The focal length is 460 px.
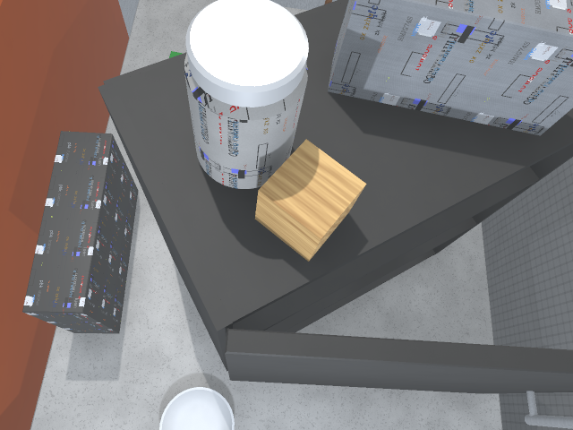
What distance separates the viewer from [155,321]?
2.171 feet

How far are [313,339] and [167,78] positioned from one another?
20.4 cm

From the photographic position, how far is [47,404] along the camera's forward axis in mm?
607

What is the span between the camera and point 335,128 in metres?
0.322

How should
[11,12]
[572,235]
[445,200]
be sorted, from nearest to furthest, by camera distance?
1. [445,200]
2. [11,12]
3. [572,235]

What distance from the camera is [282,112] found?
222 millimetres

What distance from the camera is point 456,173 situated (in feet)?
1.046

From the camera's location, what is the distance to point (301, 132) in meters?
0.318

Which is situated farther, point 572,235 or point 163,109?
point 572,235

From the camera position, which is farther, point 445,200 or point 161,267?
point 161,267

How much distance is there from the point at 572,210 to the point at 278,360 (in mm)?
970

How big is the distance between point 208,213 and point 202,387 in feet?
1.341

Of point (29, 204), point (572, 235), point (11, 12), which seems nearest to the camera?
point (11, 12)

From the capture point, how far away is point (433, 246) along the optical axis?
0.593 meters

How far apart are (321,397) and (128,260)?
347 mm

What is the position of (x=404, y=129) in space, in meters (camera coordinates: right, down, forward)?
(0.085, -0.061, 0.328)

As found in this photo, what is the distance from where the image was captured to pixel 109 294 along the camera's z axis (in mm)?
592

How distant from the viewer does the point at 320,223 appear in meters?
0.247

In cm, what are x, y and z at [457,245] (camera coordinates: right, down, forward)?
(28.3, 5.1, 75.8)

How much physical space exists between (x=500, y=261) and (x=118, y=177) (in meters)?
1.072

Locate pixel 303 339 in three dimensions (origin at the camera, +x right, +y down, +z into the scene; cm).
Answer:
(1.0, 7.2, 26.6)

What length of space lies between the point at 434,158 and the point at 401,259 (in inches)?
11.05
